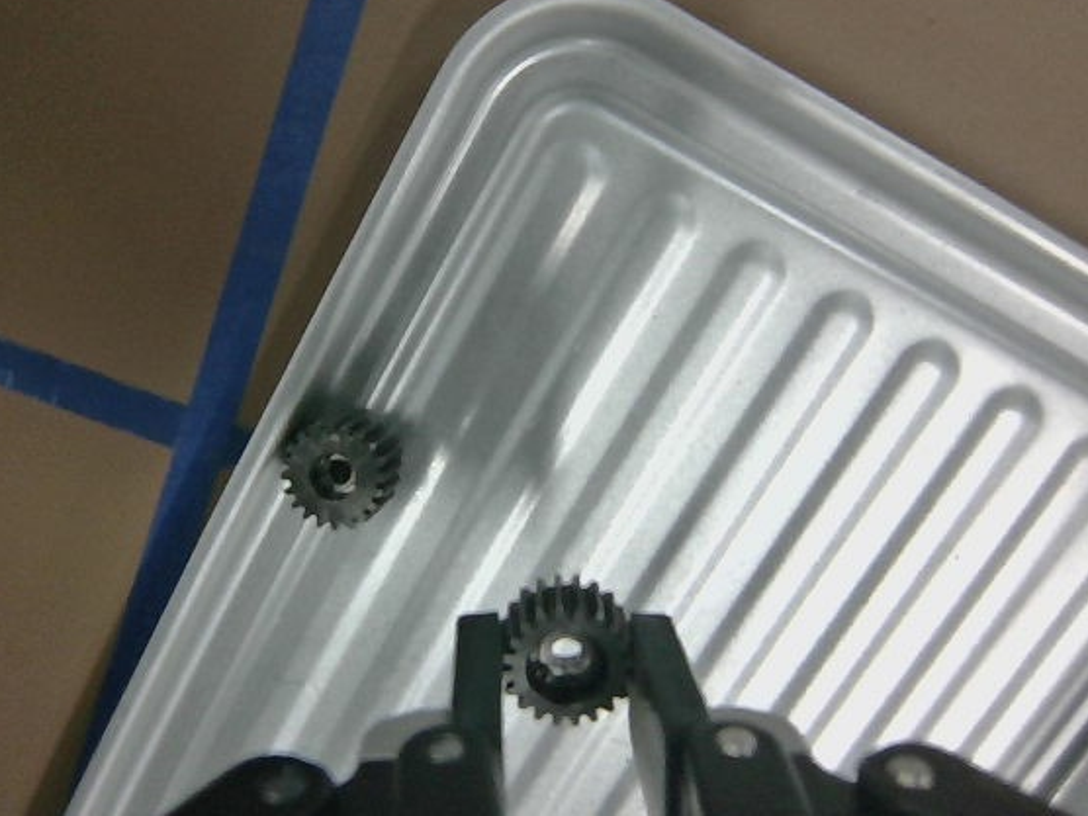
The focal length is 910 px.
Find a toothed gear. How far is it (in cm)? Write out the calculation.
Location: (564, 631)
Opposite edges: (566, 582), (566, 719)
Span in the image = 719 − 582 = 137 px
Real span ≈ 2.1 cm
Depth = focal length × real span ÷ span in the image = 910 × 2.1 ÷ 137 = 13.9 cm
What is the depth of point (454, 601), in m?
0.191
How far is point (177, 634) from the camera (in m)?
0.187
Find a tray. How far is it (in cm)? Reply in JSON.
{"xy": [709, 355], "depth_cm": 18.0}
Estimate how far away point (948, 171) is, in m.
0.170
